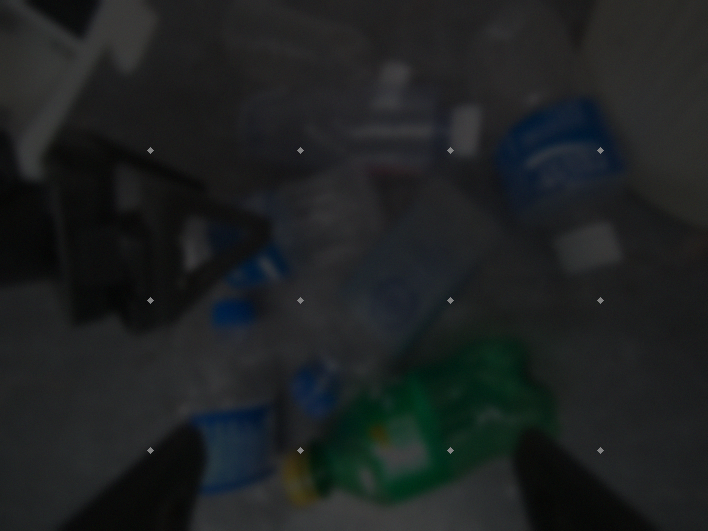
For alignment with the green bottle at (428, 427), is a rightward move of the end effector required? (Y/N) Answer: Y
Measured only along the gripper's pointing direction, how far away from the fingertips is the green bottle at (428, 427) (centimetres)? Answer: 5.2
